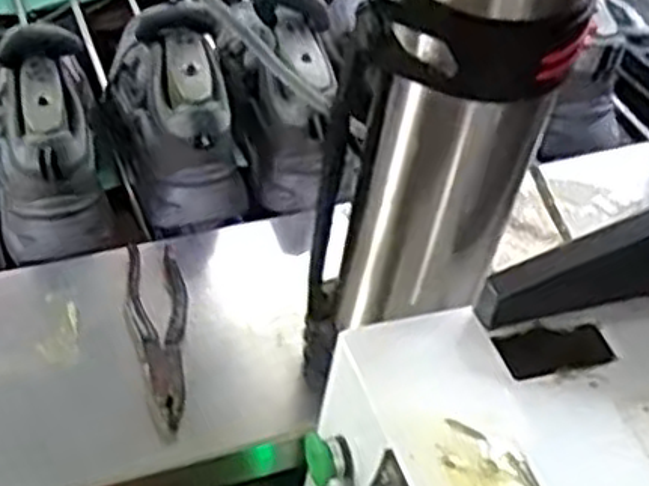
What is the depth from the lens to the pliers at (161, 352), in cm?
79.5
